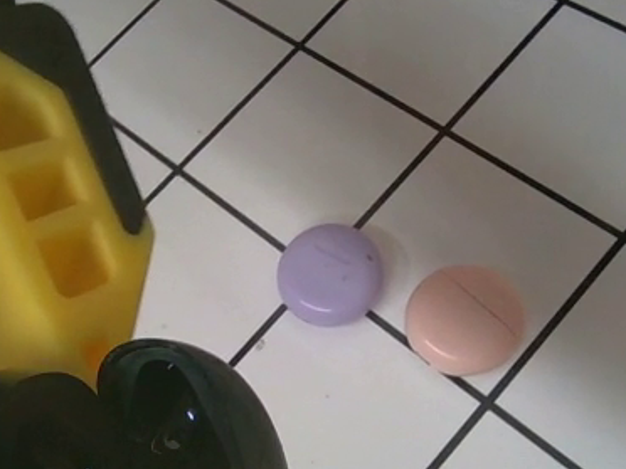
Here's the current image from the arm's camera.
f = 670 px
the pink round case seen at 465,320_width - 50 millimetres
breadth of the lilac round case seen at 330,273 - 49 millimetres
